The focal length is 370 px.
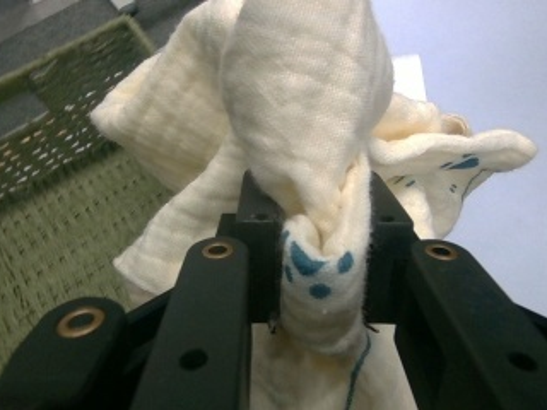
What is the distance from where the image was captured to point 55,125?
12.71 inches

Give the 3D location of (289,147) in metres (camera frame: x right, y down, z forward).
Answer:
(0.004, -0.013, 0.086)

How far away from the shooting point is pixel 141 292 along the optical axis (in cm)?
13.1

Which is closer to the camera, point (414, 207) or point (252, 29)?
point (252, 29)

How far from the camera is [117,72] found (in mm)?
314

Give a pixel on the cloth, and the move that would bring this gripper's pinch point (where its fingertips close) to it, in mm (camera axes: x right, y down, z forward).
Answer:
(306,171), offset (-5, -10, -25)

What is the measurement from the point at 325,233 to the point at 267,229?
14 millimetres

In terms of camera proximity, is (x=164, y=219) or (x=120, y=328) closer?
(x=120, y=328)

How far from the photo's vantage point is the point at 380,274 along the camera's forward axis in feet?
0.278

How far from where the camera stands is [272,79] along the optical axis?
3.37 inches

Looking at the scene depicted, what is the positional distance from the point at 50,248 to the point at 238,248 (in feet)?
1.047

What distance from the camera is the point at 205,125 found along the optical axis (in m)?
0.142

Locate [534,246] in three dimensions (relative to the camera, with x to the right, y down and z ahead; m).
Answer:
(0.236, 0.038, 0.326)

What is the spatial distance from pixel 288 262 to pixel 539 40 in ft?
1.634

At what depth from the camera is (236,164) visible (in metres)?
0.114

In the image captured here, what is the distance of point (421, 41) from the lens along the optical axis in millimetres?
421

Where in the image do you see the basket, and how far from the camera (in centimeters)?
(7, 231), 34.0 centimeters

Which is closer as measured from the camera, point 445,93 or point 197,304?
point 197,304

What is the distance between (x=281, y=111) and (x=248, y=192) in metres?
0.023
